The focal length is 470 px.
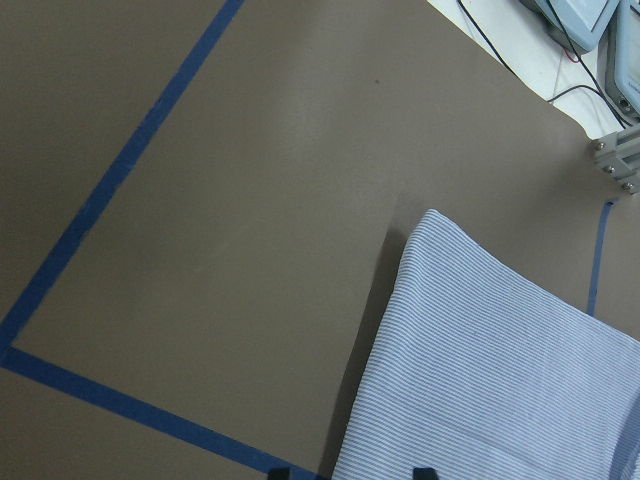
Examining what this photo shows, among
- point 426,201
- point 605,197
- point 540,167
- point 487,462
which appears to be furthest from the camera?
point 605,197

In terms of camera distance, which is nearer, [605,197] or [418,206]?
[418,206]

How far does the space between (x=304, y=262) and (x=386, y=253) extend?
0.218ft

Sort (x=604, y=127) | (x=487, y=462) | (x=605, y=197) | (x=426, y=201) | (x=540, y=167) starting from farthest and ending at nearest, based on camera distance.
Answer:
(x=604, y=127)
(x=605, y=197)
(x=540, y=167)
(x=426, y=201)
(x=487, y=462)

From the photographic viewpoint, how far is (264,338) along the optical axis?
27.6 cm

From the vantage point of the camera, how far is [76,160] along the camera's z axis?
25.2 centimetres

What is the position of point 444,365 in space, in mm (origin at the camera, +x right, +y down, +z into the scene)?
(88, 87, 328)

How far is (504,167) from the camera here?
41.5cm

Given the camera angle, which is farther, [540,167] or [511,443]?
[540,167]

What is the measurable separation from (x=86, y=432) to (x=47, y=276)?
79 mm

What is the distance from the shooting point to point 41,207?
0.238m

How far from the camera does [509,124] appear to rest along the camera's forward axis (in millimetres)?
432

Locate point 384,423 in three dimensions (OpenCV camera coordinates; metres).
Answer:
(0.040, 0.112, 0.288)

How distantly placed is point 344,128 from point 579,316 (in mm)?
265

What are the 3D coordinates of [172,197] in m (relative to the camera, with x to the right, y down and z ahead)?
(-0.086, -0.026, 0.271)

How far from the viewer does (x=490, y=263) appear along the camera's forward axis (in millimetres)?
372

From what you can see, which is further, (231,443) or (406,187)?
(406,187)

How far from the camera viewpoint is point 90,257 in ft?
0.798

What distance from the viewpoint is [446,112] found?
15.62 inches

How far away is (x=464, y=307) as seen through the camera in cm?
35.2

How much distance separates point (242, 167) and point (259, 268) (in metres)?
0.066

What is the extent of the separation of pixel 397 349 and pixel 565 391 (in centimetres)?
17.4

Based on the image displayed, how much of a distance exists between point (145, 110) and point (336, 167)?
13.0 centimetres
